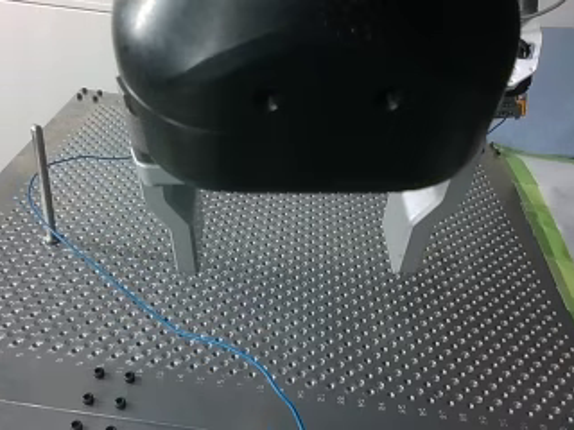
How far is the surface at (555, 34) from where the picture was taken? That's 54.6 in.
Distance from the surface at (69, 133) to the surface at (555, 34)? Roughly 45.9 in.
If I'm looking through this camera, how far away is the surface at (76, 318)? 22.5 in or so.
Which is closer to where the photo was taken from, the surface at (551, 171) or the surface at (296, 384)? The surface at (296, 384) is nearer.
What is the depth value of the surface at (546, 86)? Maybe 49.5 in.
